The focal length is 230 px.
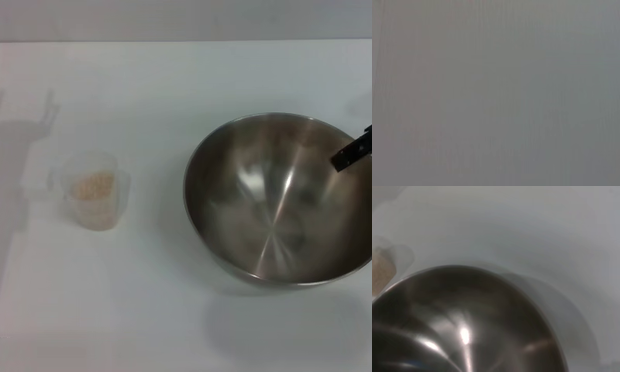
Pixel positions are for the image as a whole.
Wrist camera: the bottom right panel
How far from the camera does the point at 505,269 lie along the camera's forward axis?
30.9 centimetres

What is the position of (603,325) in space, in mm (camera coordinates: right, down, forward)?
(119, 53, 268)

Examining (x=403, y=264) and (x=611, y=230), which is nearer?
(x=611, y=230)

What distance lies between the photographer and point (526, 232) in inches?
12.30

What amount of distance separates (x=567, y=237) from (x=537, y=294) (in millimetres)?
81

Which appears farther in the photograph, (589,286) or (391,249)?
(391,249)

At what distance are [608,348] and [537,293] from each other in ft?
0.32

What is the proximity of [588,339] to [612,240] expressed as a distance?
120mm

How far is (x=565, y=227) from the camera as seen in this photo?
0.988 ft

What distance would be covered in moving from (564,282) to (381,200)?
31.7 cm

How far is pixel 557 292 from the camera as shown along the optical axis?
0.943ft

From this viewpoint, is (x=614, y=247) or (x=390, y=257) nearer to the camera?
(x=614, y=247)

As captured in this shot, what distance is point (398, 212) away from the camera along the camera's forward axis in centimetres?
37.4

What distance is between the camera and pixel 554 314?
284 millimetres

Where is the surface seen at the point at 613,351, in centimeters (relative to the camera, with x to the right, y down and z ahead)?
(12.7, 7.9, 26.2)

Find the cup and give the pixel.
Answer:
(381, 269)

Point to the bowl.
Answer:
[465, 321]

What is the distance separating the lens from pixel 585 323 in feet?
0.90

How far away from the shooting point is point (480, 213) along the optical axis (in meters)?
0.34
